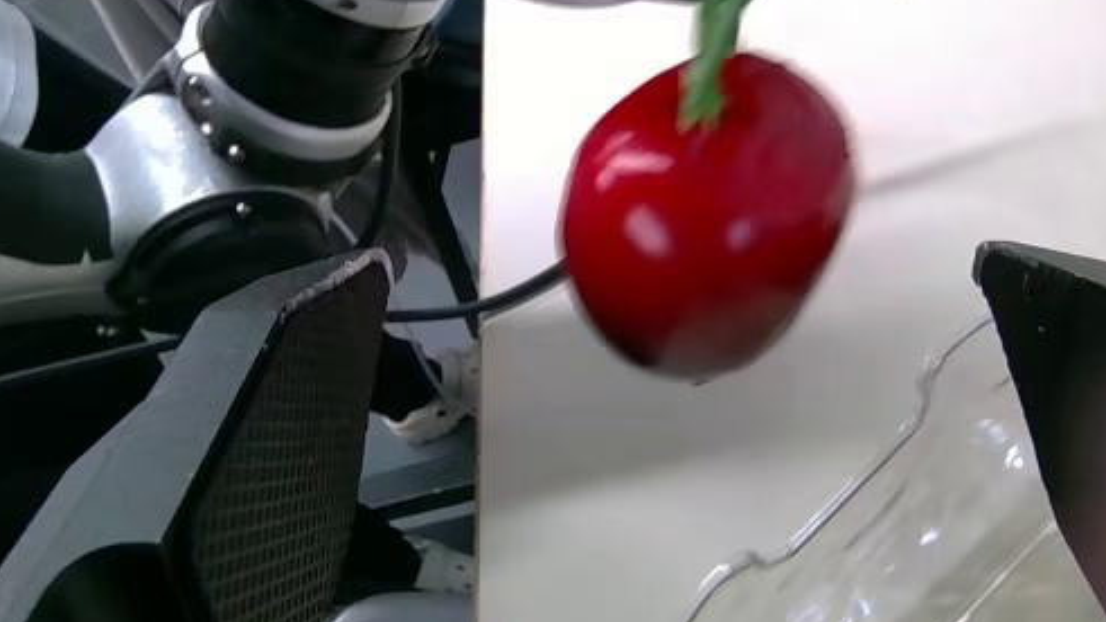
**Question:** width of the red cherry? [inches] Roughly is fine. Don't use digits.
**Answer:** One inch.

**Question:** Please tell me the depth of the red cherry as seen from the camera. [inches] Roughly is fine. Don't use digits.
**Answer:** Three inches.

